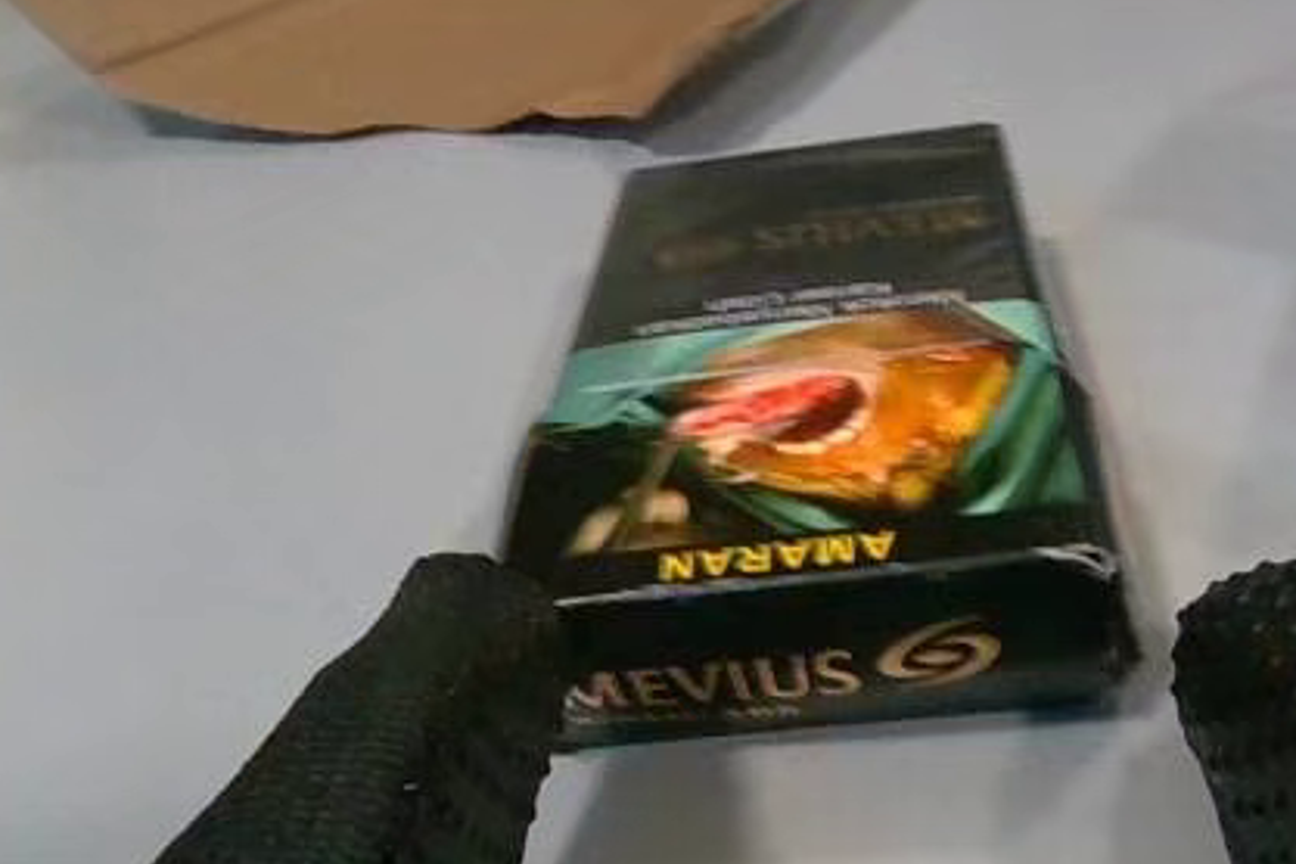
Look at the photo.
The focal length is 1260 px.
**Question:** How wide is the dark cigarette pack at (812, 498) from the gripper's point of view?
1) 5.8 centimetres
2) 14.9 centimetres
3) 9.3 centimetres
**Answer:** 1

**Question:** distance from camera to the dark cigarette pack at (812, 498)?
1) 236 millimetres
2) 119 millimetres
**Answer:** 2

